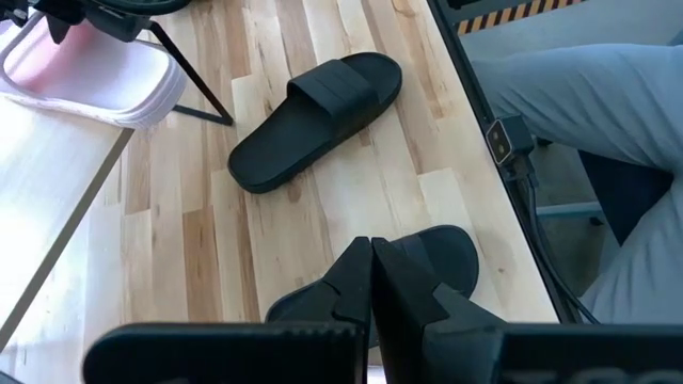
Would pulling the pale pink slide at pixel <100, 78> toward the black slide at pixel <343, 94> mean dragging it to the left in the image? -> no
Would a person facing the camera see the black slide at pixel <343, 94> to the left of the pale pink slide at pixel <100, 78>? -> yes
